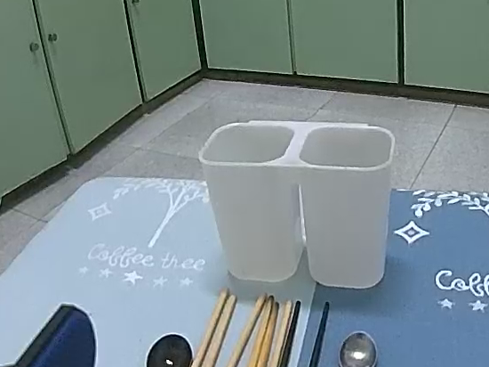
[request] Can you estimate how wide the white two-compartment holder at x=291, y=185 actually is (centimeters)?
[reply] 14.3 cm.
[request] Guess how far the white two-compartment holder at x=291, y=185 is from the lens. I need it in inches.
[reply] 16.5 in.
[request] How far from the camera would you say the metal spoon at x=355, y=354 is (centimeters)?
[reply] 38.3 cm.
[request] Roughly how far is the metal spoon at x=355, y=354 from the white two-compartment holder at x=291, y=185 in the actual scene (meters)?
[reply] 0.137 m.
